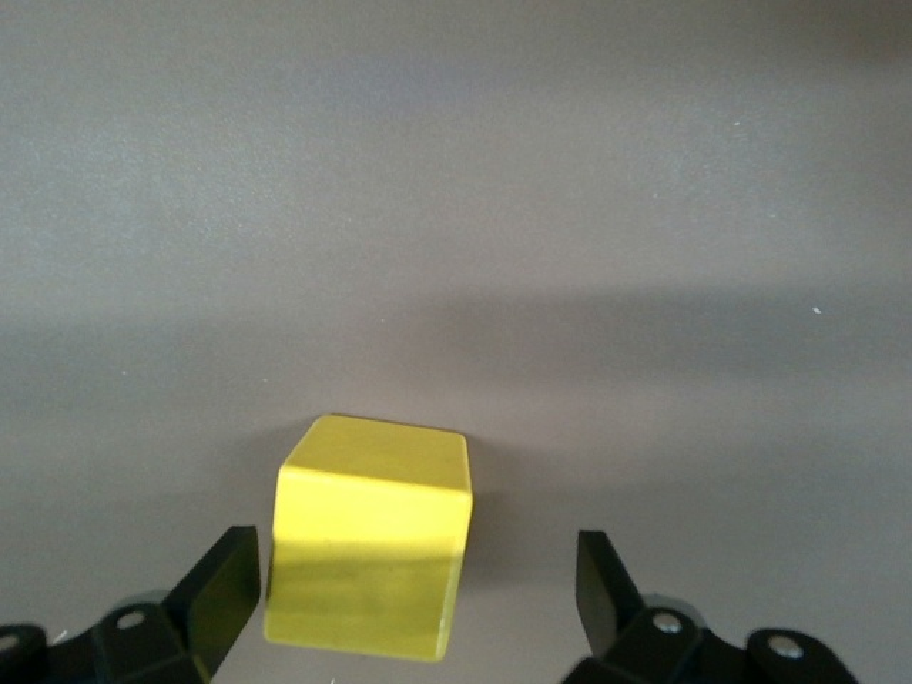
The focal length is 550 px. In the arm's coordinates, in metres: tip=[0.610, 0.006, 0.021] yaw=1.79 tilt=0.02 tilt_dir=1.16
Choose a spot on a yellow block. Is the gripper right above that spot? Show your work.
Yellow block: pixel (374, 547)
Where the gripper would land: (423, 544)
Error right in the image ≈ -0.012 m
Error up in the image ≈ 0.009 m
Image right, in the arm's axes = (cos(yaw), sin(yaw)) = (cos(1.79), sin(1.79)) = (-0.217, 0.976)
Image up, in the arm's axes = (-sin(yaw), cos(yaw)) = (-0.976, -0.217)
Move = error right × image right + error up × image up = -0.012 × (-0.217, 0.976) + 0.009 × (-0.976, -0.217) = (-0.006, -0.014) m
New position = tip + move = (0.610, 0.006) + (-0.006, -0.014) = (0.604, -0.008) m
Length of the move = √((-0.006)² + (-0.014)²) = 0.015 m
Lined up (within 0.02 m)? 0.015 < 0.02, so yes
